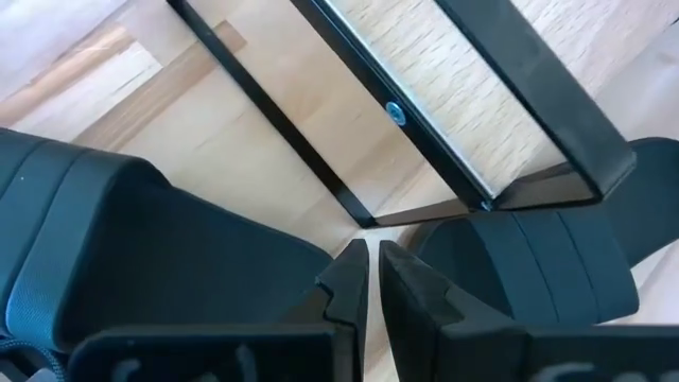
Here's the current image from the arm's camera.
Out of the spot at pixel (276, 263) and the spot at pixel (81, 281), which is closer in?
spot at pixel (81, 281)

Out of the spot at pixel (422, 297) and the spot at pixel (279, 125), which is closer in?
spot at pixel (422, 297)

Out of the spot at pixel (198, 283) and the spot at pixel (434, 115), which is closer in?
spot at pixel (434, 115)

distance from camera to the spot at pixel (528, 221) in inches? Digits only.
7.5

